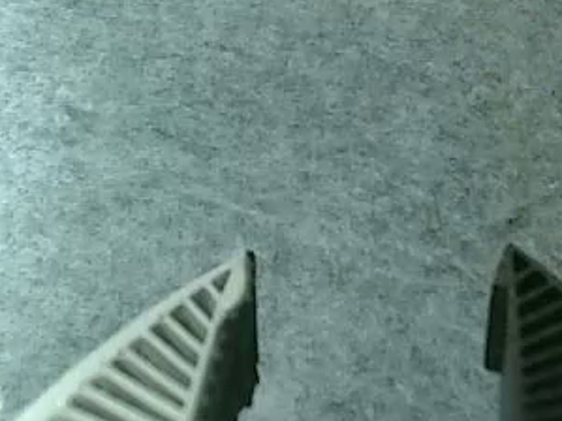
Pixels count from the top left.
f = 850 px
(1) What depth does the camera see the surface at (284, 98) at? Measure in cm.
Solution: Approximately 31.3 centimeters.
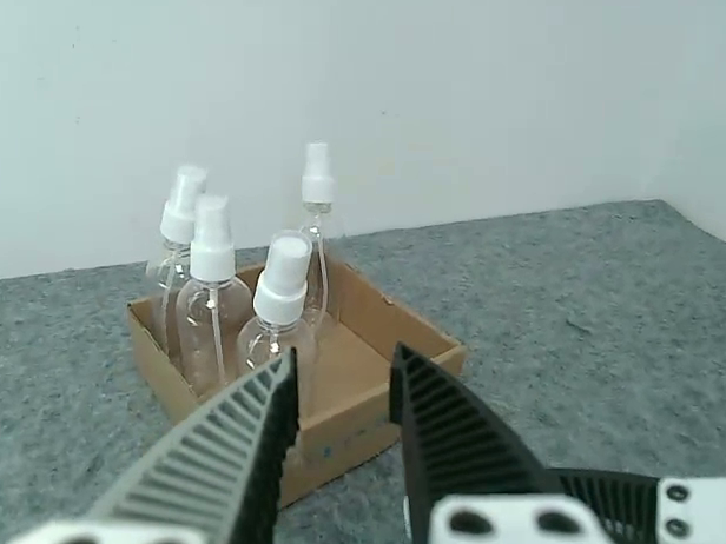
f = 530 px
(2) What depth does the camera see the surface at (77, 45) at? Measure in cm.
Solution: Approximately 39.2 centimeters.
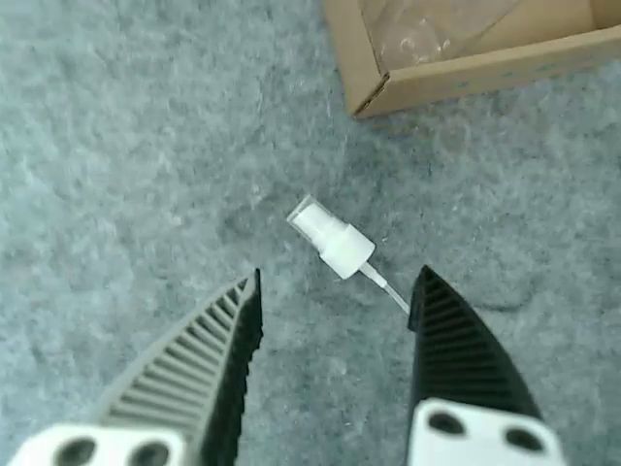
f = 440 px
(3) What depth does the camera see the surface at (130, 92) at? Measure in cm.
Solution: Approximately 23.2 centimeters.
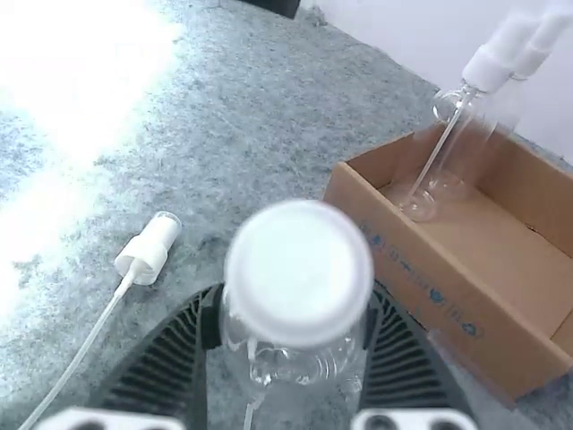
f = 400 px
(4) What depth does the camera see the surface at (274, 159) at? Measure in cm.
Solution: Approximately 33.7 centimeters.
